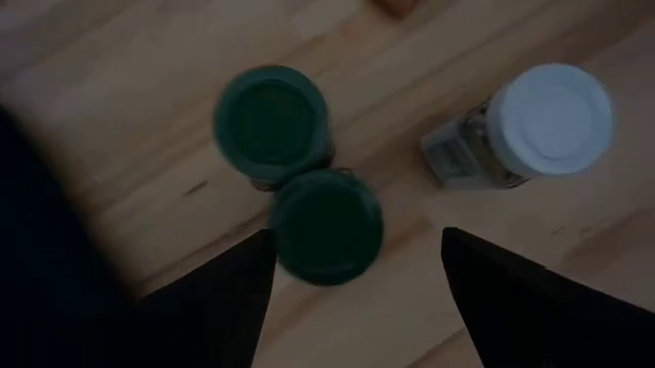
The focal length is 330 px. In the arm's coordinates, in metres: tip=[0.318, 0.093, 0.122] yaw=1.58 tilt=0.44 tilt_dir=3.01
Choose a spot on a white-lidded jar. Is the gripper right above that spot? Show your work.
White-lidded jar: at (547, 117)
Going straight down, the gripper lands at: (353, 241)
Error right in the image ≈ 0.076 m
Error up in the image ≈ 0.047 m
Image right, in the arm's axes = (cos(yaw), sin(yaw)) = (cos(1.58), sin(1.58)) = (-0.009, 1.000)
Image up, in the arm's axes = (-sin(yaw), cos(yaw)) = (-1.000, -0.009)
Move = error right · image right + error up · image up = 0.076 · (-0.009, 1.000) + 0.047 · (-1.000, -0.009) = (-0.048, 0.076) m
New position = tip + move = (0.318, 0.093) + (-0.048, 0.076) = (0.270, 0.169) m
Length of the move = √((-0.048)² + 0.076²) = 0.090 m
Lined up (within 0.02 m)? 0.090 ≥ 0.02, so no
